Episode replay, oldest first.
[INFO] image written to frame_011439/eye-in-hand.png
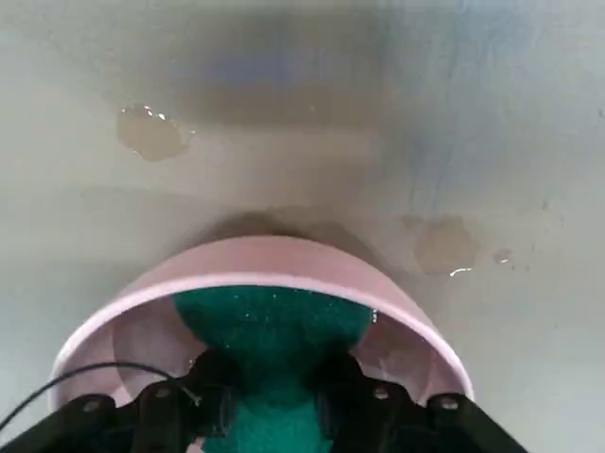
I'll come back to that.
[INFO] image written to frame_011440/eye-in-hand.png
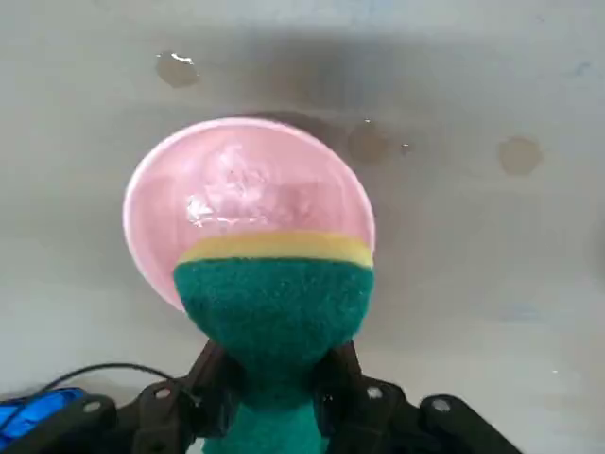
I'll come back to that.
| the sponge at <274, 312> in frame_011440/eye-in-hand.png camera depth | 11.8 centimetres |
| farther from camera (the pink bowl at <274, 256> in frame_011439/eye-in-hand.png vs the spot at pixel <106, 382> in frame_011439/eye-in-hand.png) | the spot at pixel <106, 382> in frame_011439/eye-in-hand.png |
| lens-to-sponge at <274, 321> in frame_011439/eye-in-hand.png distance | 12.1 centimetres |
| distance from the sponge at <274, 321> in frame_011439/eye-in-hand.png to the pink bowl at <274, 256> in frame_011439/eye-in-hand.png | 3.2 centimetres |
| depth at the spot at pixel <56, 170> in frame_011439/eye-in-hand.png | 13.7 centimetres |
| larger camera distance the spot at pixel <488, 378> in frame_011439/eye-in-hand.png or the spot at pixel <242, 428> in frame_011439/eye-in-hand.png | the spot at pixel <488, 378> in frame_011439/eye-in-hand.png |
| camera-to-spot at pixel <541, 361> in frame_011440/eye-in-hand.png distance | 31.4 centimetres |
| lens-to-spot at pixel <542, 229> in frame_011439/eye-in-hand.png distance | 14.1 centimetres |
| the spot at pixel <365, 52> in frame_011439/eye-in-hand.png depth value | 11.3 centimetres |
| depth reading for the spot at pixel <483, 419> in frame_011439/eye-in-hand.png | 8.9 centimetres |
